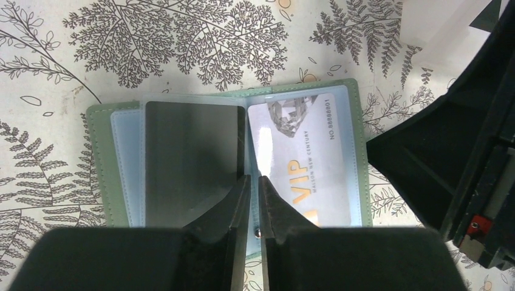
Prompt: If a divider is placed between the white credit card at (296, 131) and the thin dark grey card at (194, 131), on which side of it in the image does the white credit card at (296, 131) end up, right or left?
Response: right

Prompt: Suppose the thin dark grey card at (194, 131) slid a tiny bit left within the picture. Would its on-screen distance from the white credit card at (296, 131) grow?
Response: yes

